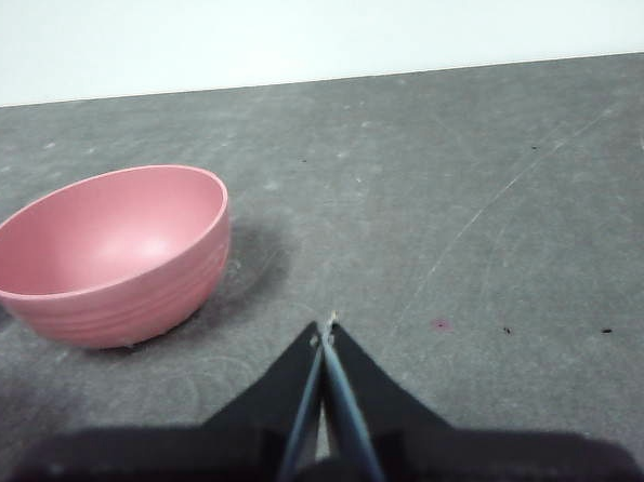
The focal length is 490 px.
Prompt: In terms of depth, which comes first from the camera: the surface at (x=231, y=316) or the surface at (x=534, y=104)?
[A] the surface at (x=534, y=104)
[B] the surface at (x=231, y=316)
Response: [B]

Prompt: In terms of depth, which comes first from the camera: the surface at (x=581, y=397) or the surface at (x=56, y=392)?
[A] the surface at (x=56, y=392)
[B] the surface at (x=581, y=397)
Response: [B]

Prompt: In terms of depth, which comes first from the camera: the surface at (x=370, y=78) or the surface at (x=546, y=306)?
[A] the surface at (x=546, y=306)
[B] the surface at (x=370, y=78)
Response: [A]

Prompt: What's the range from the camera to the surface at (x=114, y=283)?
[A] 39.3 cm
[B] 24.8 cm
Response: [B]

